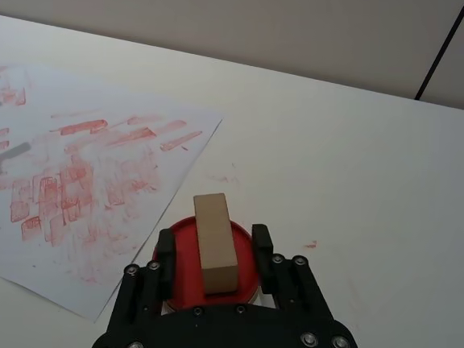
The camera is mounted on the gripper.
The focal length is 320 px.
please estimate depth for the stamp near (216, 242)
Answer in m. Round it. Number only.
0.15

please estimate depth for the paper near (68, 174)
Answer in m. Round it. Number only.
0.25

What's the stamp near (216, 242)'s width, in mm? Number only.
17

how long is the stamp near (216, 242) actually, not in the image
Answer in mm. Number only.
49

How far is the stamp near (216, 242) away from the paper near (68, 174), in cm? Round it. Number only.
15

